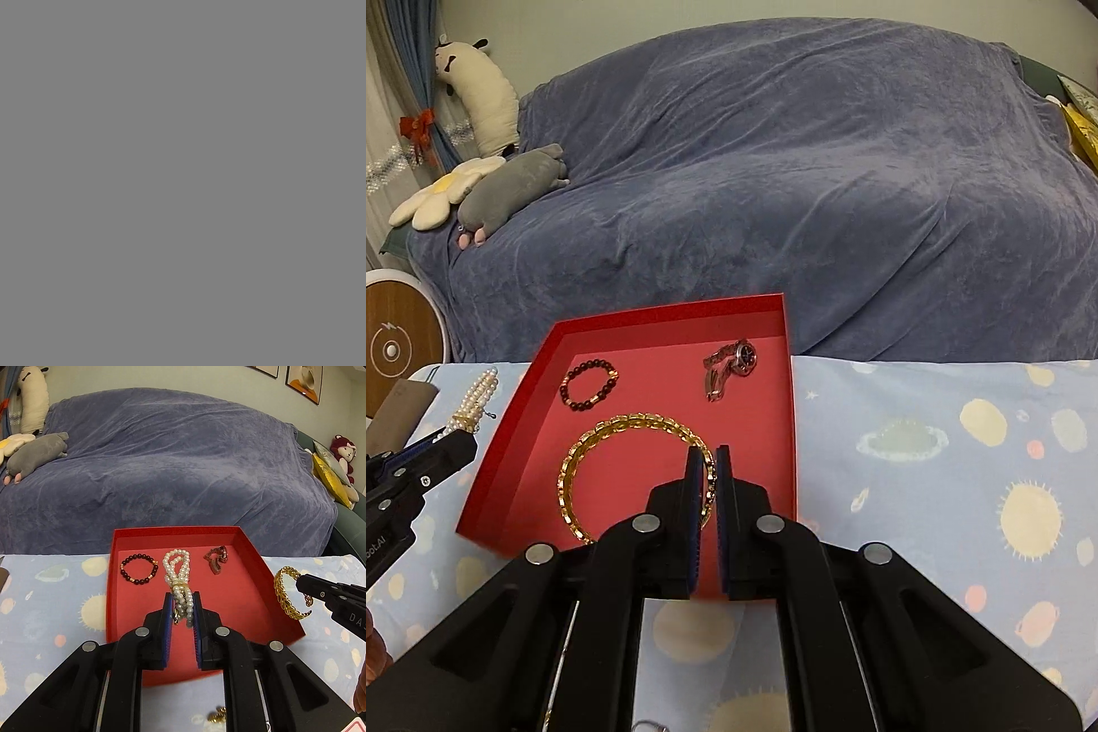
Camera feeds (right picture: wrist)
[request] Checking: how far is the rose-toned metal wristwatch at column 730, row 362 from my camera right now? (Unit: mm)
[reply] 309 millimetres
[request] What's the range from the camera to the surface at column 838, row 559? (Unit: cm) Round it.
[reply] 7 centimetres
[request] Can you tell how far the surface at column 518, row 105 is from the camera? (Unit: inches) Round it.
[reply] 40 inches
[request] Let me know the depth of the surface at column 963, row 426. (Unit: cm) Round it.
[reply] 23 centimetres
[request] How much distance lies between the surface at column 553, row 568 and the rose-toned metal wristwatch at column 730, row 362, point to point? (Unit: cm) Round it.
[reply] 26 centimetres
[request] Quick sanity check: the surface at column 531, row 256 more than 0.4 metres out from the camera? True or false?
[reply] true
